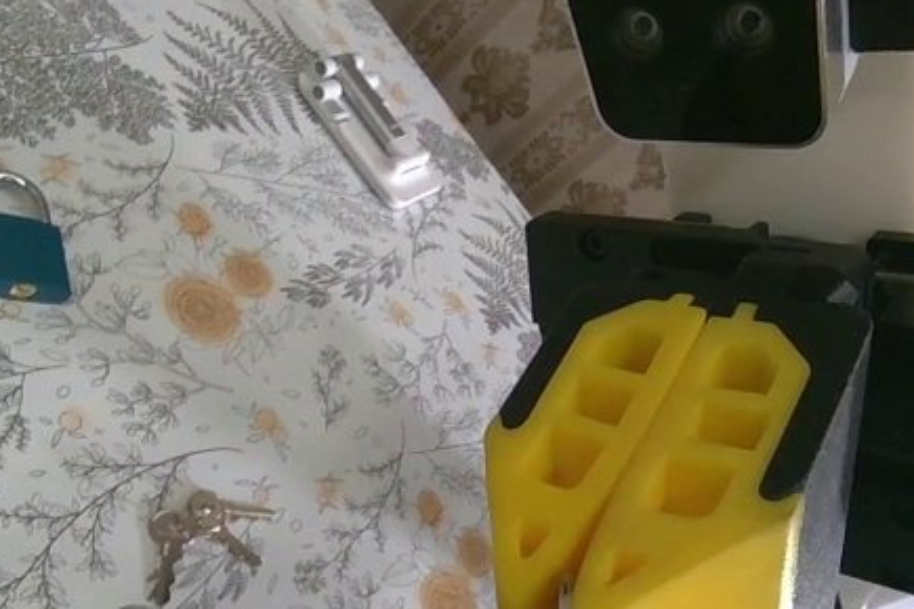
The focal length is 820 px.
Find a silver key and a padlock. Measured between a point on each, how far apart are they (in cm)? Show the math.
Silver key: pixel (173, 532), depth ≈ 35.7 cm
Padlock: pixel (17, 263), depth ≈ 34.3 cm
Gap across the image ≈ 13.0 cm
Depth gap = 35.7 - 34.3 = 1.4 cm
Total distance = √(gap across the image² + depth gap²) = √(13.0² + 1.4²) = 13.1 cm
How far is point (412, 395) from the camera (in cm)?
50.3
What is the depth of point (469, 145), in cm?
67.9
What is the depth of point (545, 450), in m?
0.127
